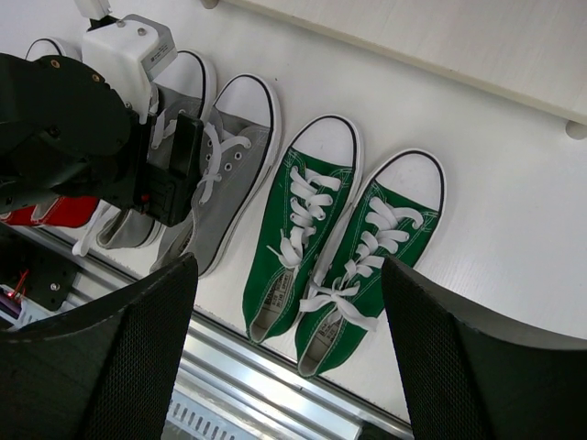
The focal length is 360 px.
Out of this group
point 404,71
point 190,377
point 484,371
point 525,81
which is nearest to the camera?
point 484,371

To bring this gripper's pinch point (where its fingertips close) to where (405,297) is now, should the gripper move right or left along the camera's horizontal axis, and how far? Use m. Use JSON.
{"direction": "right", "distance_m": 0.039}

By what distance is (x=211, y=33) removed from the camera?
46.0cm

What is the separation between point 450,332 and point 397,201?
0.290 m

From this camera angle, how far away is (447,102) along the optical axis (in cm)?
40.0

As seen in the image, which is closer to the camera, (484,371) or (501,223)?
(484,371)

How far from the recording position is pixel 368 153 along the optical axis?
0.413 m

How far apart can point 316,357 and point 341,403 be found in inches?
3.98

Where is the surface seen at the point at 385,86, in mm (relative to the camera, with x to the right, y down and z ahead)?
(105, -154, 414)

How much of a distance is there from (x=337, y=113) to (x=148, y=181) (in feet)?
0.752

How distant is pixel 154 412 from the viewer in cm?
10.4

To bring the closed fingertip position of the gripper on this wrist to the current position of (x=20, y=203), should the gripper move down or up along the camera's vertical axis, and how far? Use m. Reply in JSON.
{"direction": "up", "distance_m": 0.028}

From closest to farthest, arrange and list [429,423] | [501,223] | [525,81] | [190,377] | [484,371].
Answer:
[484,371]
[429,423]
[525,81]
[501,223]
[190,377]

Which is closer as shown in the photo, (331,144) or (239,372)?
(331,144)

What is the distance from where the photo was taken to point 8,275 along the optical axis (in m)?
0.466

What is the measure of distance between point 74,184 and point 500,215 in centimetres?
40.0

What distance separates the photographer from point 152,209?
32.6 centimetres

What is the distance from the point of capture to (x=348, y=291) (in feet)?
1.098

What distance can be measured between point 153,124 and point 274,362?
0.962 ft

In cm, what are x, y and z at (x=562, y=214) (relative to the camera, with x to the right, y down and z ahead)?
(28.0, -0.6, 37.2)

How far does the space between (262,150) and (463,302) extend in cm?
33.5

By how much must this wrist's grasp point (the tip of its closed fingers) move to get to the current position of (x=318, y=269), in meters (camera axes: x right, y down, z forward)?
(0.027, 0.033, 0.223)

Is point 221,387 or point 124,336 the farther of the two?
point 221,387

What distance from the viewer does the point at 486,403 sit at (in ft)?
0.220

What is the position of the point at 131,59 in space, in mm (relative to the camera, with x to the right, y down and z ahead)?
(-114, -112, 249)

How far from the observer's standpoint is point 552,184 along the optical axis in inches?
14.77

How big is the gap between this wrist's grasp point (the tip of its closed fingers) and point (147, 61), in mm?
200
